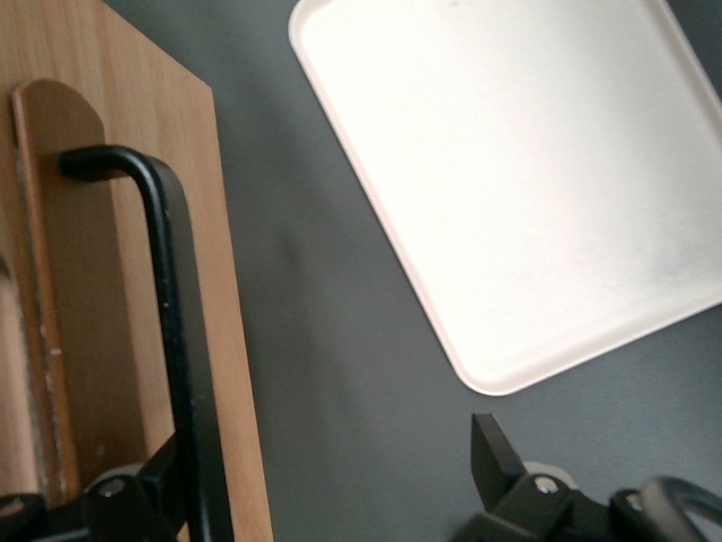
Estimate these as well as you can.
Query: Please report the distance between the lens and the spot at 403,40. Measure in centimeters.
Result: 37.5cm
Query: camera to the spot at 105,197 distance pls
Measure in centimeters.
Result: 15.0cm
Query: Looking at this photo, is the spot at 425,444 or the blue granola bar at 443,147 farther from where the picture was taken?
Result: Blue granola bar not visible
